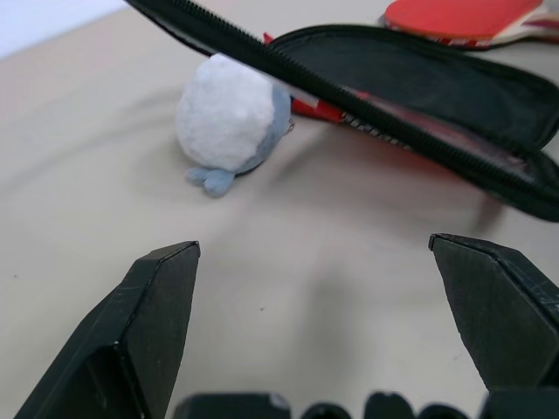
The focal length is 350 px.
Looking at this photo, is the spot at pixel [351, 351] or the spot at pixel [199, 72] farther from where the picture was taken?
the spot at pixel [199, 72]
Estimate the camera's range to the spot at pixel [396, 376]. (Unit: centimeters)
11.8 cm
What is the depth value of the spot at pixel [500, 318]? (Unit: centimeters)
7.3 cm
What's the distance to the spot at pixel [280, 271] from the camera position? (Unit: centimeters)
15.4 cm
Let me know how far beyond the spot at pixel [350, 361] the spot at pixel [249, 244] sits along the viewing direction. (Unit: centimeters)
4.1 cm
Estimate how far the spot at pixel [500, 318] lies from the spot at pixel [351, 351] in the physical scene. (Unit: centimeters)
6.5 cm
